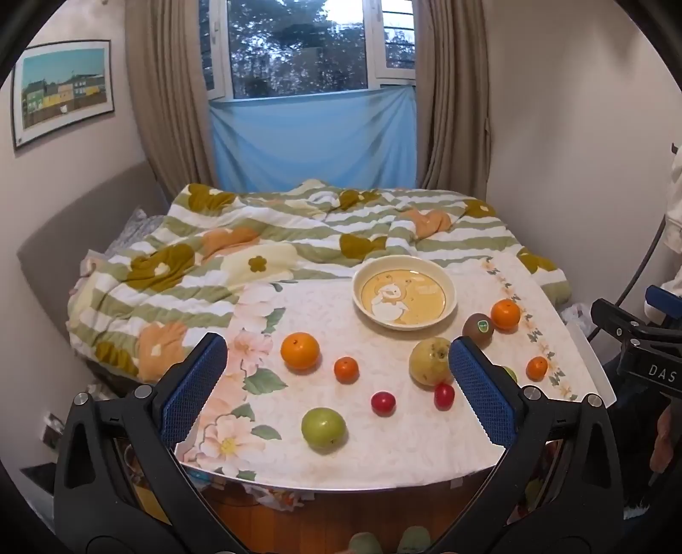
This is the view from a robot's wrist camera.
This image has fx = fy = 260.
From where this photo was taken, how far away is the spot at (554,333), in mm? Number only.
363
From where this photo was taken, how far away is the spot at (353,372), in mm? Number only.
349
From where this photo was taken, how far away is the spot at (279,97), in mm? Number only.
1354
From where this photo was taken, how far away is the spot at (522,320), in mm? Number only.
410
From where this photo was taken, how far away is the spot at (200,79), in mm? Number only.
1063
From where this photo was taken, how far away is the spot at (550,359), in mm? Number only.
325
